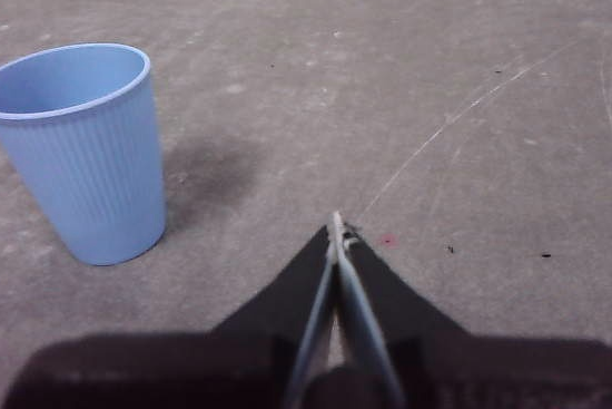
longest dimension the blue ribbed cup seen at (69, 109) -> Maybe 12.2 centimeters.
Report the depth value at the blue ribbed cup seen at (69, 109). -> Roughly 22.8 centimeters from the viewpoint.
